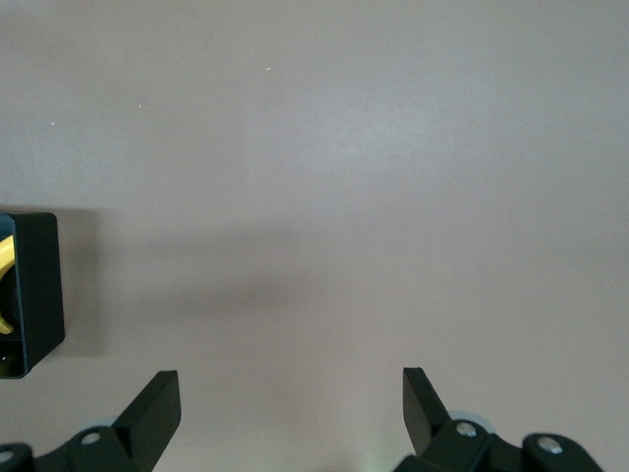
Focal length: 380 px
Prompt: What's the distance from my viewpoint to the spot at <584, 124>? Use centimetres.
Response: 58.8

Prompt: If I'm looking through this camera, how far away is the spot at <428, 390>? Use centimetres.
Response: 12.7

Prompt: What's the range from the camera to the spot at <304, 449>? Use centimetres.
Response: 67.8

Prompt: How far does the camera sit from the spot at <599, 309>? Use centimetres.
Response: 63.7

